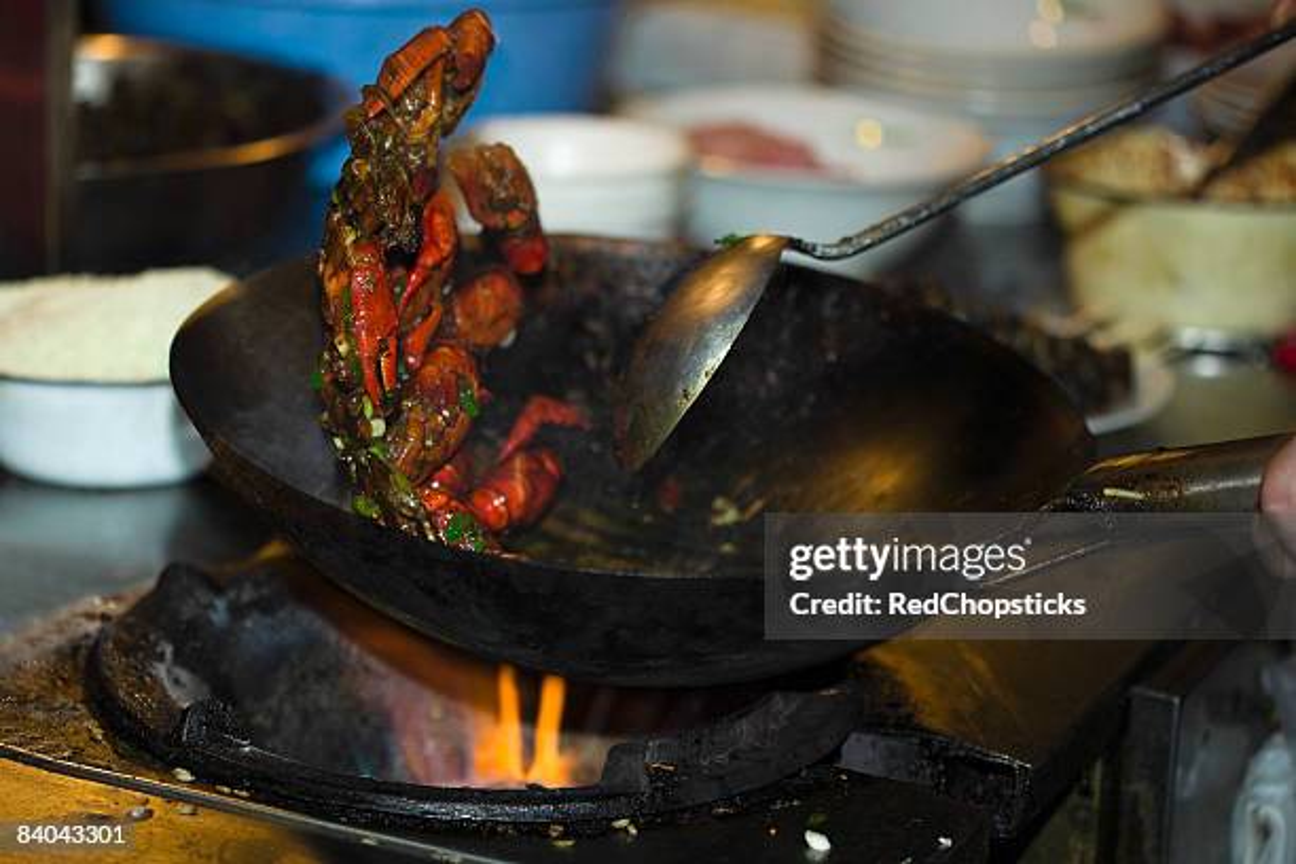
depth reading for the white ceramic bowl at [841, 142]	1.89 m
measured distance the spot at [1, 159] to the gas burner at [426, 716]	0.40 m
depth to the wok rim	1.10 m
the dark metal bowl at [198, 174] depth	1.52 m
